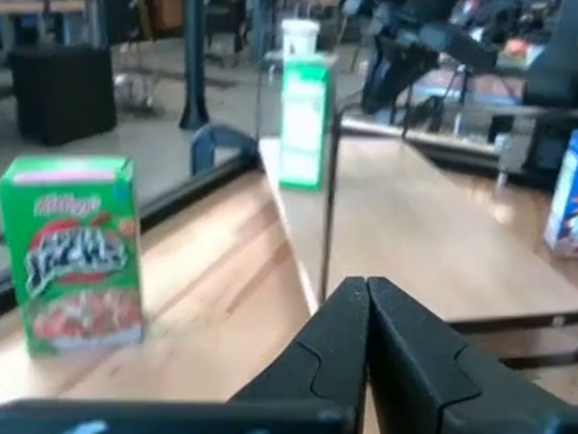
point-to-point distance the point at column 217, row 16–the point at column 113, row 209 (millimetres)	5096
camera range to the point at column 482, row 178 (millimetres)	709
which farther the point at column 186, row 136 or the point at column 113, row 209	point at column 186, row 136
distance between the point at column 275, row 246 and the point at column 186, row 136 (millimetres)	3520
